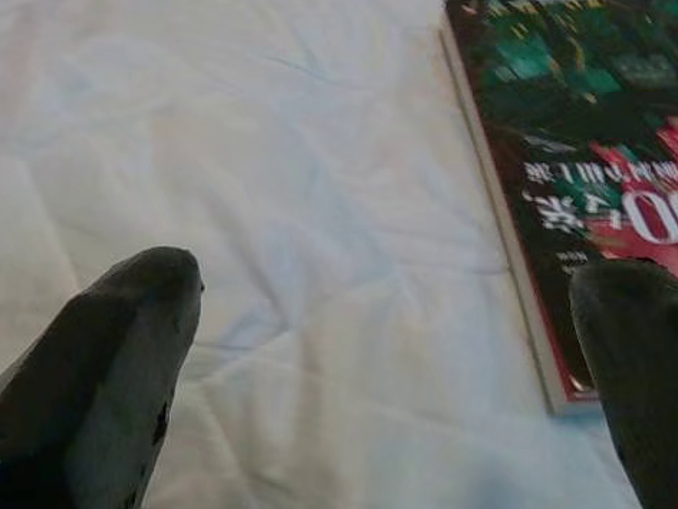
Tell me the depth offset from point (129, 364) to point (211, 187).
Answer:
15.8 centimetres.
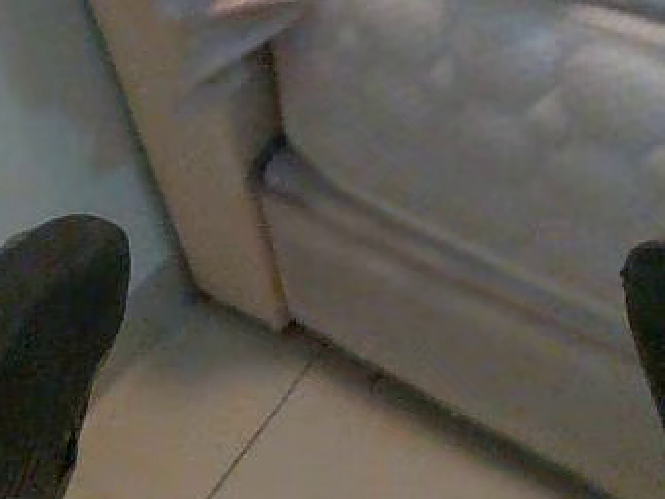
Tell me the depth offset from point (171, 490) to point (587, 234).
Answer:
-29.5 centimetres.
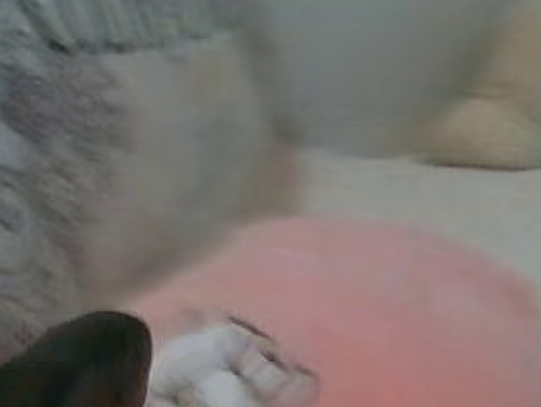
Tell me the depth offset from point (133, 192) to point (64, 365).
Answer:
-35.3 centimetres.
